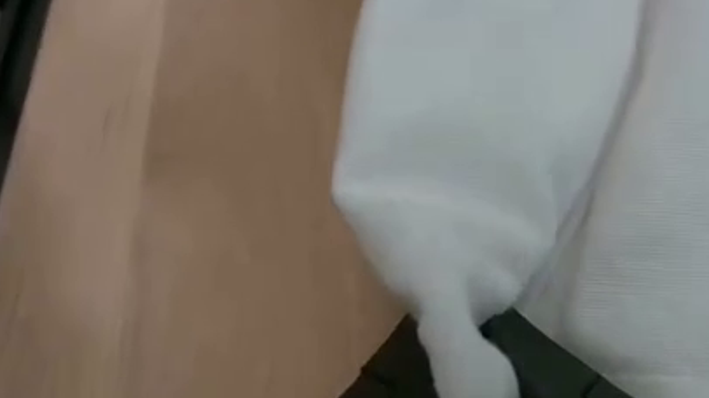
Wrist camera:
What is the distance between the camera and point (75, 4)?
18.3cm
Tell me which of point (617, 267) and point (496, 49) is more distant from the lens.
Point (496, 49)
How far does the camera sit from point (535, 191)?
11.2cm
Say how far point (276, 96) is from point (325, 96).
1.3cm
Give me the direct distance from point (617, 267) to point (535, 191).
2.2cm
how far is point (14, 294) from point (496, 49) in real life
12.7cm
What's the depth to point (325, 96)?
14.0cm
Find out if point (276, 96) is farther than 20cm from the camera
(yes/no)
No
